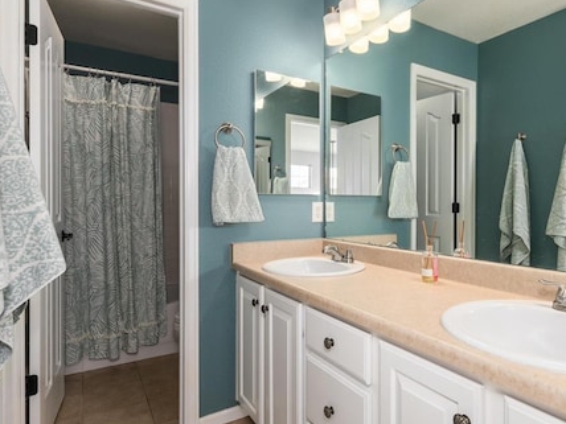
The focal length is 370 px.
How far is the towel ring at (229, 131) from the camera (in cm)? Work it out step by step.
Opposite edges: (214, 137), (245, 137)
Real size ≈ 15.6 cm
Size in the image = 245 − 214 = 31 px
Distance = focal length × real size ÷ size in the image = 370 × 15.6 ÷ 31 = 186.2 cm
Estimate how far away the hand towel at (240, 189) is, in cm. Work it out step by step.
Opposite edges: (234, 146), (238, 223)
Real size ≈ 37.5 cm
Size in the image = √((238 − 234)² + (223 − 146)²) = 77 px
Distance = focal length × real size ÷ size in the image = 370 × 37.5 ÷ 77 = 180.2 cm
